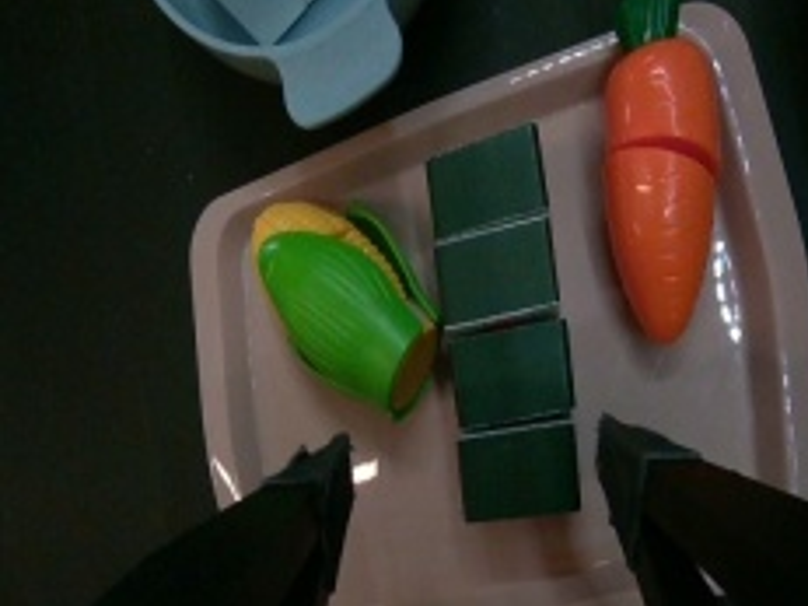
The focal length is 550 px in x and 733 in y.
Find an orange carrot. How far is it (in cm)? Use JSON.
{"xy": [659, 159], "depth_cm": 16.9}
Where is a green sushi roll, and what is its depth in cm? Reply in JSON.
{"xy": [341, 303], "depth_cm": 18.1}
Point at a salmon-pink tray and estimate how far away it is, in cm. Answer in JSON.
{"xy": [376, 530], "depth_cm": 21.9}
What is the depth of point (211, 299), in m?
0.22
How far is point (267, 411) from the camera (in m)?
0.23
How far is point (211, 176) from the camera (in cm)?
23.7
